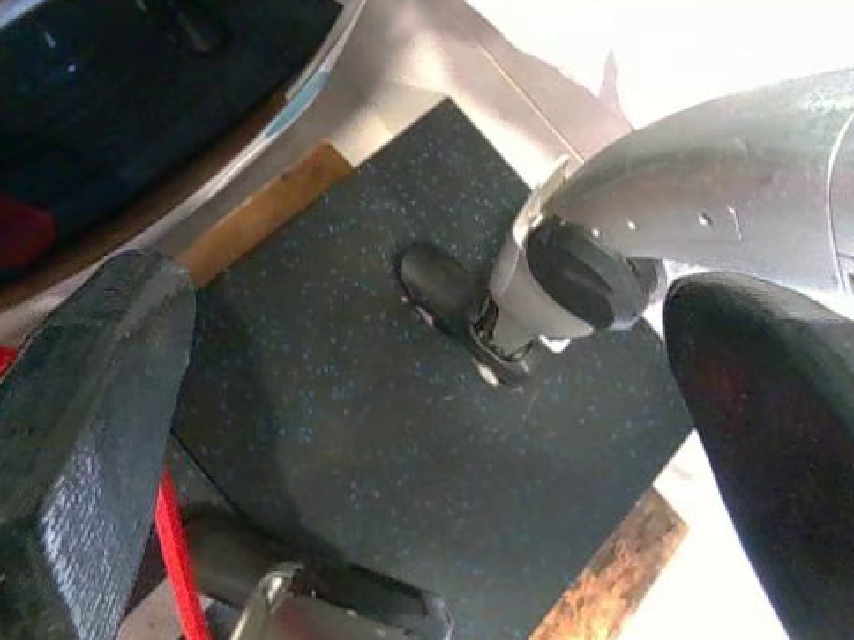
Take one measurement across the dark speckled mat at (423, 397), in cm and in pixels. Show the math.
True size ≈ 47.2 cm
Edge pixels: (279, 231), (578, 574)
Size in the image = √((578 − 279)² + (574 − 231)²) = 455 px
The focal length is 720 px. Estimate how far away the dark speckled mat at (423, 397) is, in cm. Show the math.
Depth = focal length × true size ÷ size in the image = 720 × 47.2 ÷ 455 = 74.7 cm
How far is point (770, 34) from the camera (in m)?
0.393
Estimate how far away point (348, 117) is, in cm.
100.2
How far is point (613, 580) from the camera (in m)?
0.806
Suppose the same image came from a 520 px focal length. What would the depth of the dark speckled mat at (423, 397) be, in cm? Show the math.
Depth = focal length × true size ÷ size in the image = 520 × 47.2 ÷ 455 = 53.9 cm
